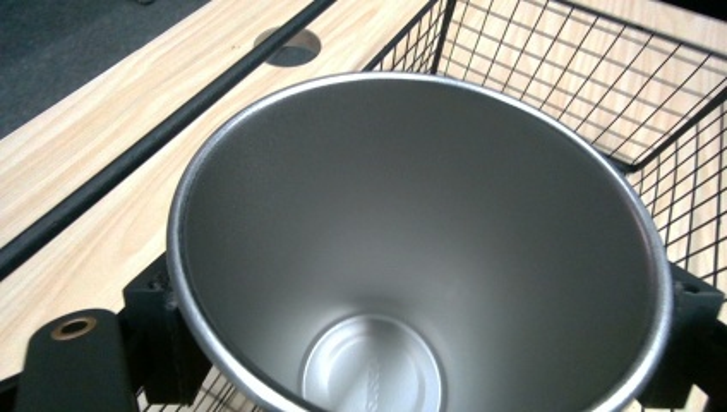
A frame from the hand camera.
Q1. Pixel (28, 102) is how far from the camera?
A1. 109.1 cm.

Q2. I want to know how far pixel (674, 60) is from the camera.
A2. 29.8 cm.

Q3. dist pixel (28, 102) to pixel (480, 330)?
A3. 147.1 cm.

Q4. Please tell me the depth of pixel (119, 388) as seen from the camera.
A4. 3.9 cm.

Q5. Could you work out the distance between pixel (573, 242) and pixel (153, 182)?
A5. 21.4 cm.

Q6. Which of the two, pixel (153, 182) or pixel (480, 330), is further from the camera?
A6. Pixel (153, 182).

Q7. Pixel (573, 242) is how far from the camera?
A7. 6.5 cm.

Q8. Give an estimate of the distance between pixel (119, 388) and pixel (674, 60).
A8. 40.3 cm.

